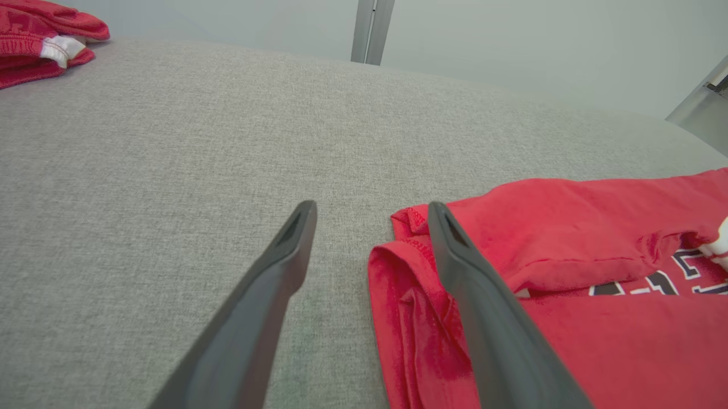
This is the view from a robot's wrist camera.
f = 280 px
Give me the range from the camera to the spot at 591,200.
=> 21.0 cm.
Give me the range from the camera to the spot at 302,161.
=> 20.2 cm.
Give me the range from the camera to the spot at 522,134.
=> 28.8 cm.
